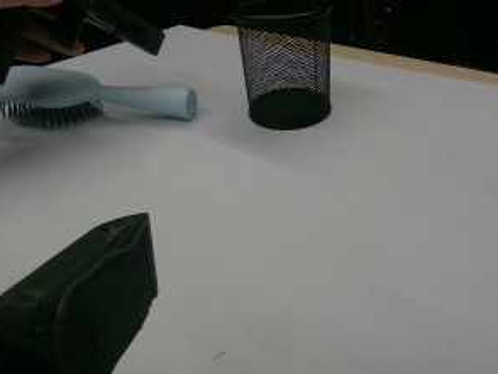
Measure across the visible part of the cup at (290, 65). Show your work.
Actual size ≈ 7.6 cm
Edges: (243, 65), (329, 65)
Size in the image = 329 - 243 = 86 px
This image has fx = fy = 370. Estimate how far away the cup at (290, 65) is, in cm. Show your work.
Distance from the camera = focal length * actual size / size in the image = 370 * 7.6 / 86 = 32.7 cm
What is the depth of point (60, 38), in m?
0.31
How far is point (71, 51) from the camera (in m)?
0.33
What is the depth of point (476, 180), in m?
0.27
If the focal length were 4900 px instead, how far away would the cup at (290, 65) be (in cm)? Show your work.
Distance from the camera = focal length * actual size / size in the image = 4900 * 7.6 / 86 = 433.0 cm
